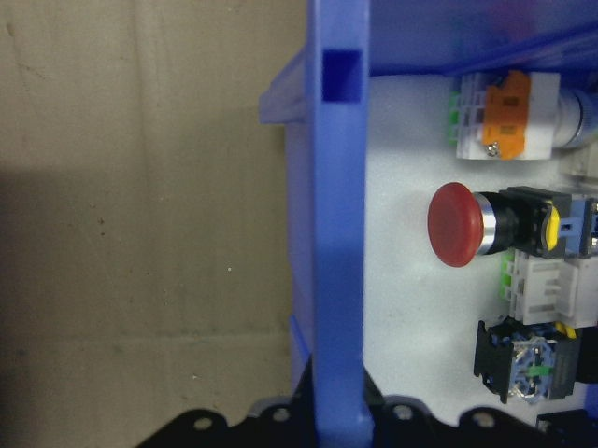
Could you work out the distance between the point at <111, 156> and the point at <20, 89>? [cm] Tell me briefly. 5.9 cm
Is the point at <361, 176> farther from the camera than the point at <20, 89>? Answer yes or no. no
How far back from the lens is the point at <125, 422>? [cm] Answer in a sentence. It's 27.9 cm away.
Is it more than 20 cm from the camera to the point at <175, 215>? Answer yes or no. yes
Is the point at <198, 278> less than 10 cm from the camera? Answer yes or no. no
What's the distance to the point at <288, 354> from the camera position? [cm] Tell me briefly. 27.8 cm from the camera.
How far does the point at <111, 156> lie from the point of view of this shot? [cm] Answer in a sentence. Its depth is about 24.5 cm.
